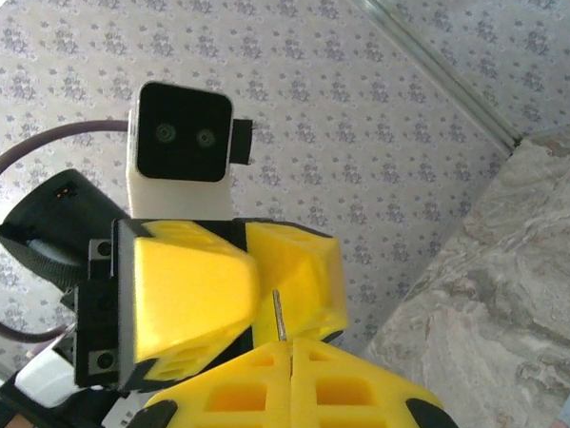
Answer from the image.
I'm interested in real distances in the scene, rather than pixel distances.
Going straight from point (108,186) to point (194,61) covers 29.9 centimetres.
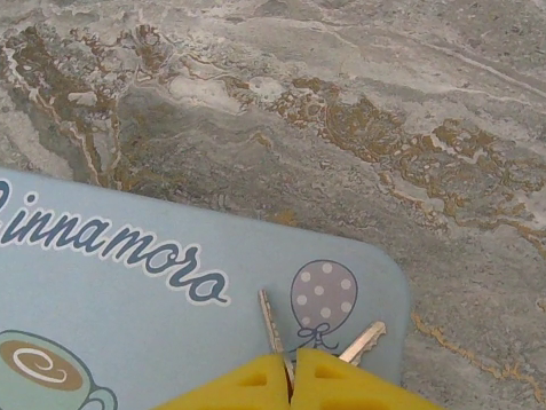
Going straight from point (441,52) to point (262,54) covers 8.5 centimetres.
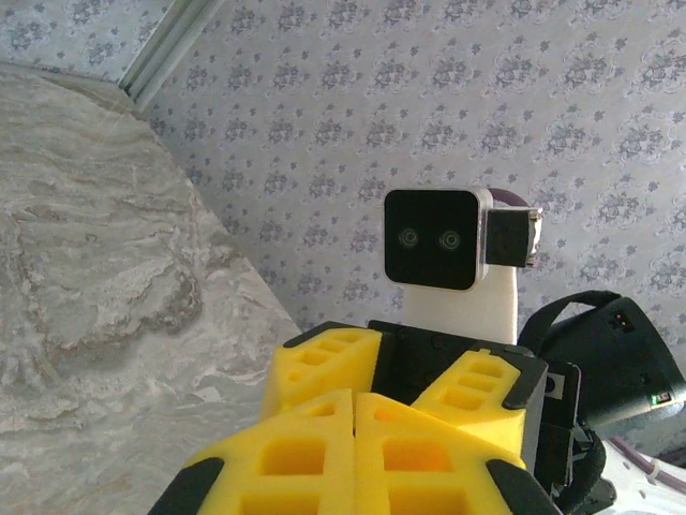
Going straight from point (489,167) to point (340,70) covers 27.3 centimetres.
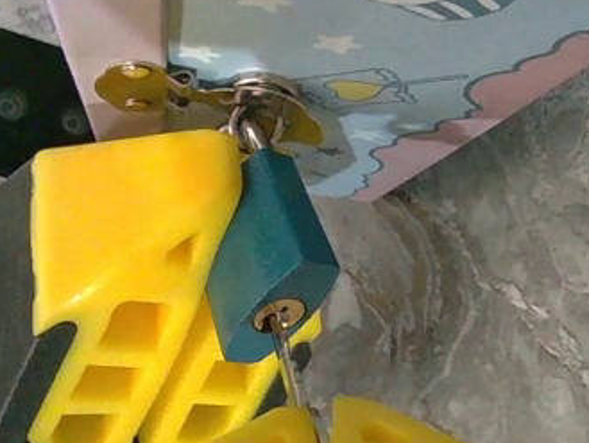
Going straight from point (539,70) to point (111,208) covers 7.0 centimetres.
